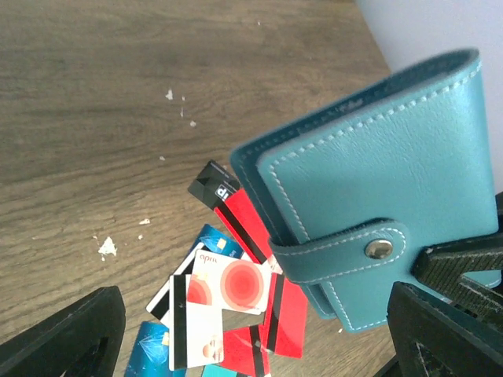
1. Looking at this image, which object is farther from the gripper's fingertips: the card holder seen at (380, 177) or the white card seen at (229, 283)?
white card
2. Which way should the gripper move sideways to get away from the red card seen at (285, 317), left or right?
left
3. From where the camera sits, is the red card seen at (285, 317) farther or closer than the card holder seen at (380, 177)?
farther
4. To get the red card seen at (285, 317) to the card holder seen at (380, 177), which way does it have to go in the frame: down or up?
up
